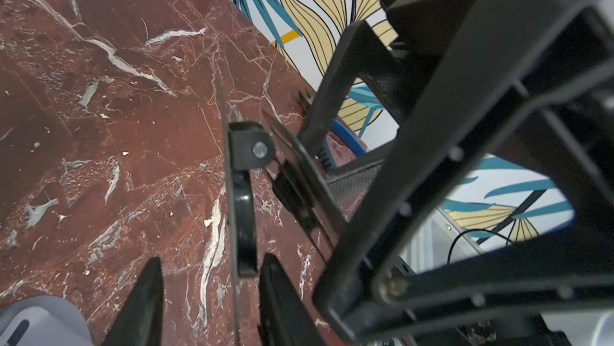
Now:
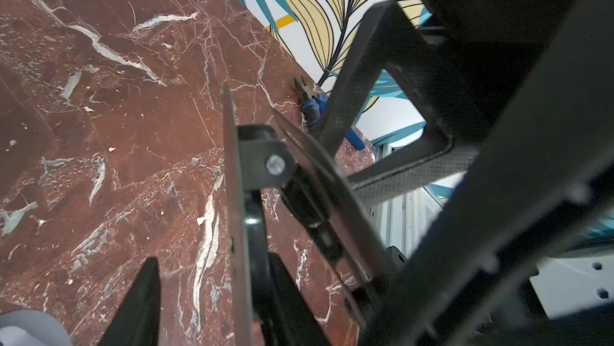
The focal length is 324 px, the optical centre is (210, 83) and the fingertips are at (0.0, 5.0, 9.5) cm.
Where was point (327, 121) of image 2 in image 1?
[310, 121]
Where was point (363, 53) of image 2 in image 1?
[339, 64]
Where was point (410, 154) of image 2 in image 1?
[382, 152]
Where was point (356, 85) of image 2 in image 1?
[333, 92]
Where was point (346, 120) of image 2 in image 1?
[326, 121]
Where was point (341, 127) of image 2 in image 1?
[322, 127]
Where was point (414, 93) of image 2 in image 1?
[384, 98]
